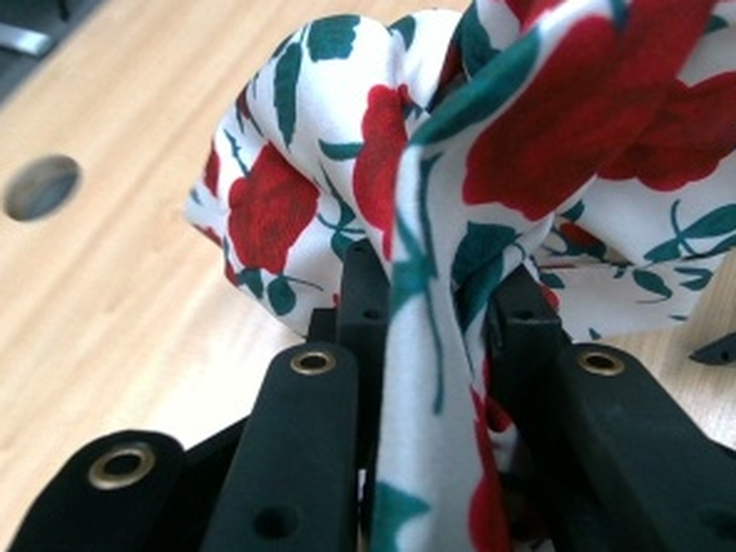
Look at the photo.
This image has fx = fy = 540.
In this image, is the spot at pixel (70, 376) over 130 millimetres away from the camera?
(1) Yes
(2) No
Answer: 1
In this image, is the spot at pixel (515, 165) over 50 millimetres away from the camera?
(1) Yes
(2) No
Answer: 1
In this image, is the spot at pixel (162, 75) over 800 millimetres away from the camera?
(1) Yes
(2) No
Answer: 2
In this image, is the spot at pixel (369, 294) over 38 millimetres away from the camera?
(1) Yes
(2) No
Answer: 1
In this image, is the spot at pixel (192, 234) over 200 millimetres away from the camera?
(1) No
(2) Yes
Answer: 2
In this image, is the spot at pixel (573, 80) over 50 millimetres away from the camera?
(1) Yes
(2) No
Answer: 1
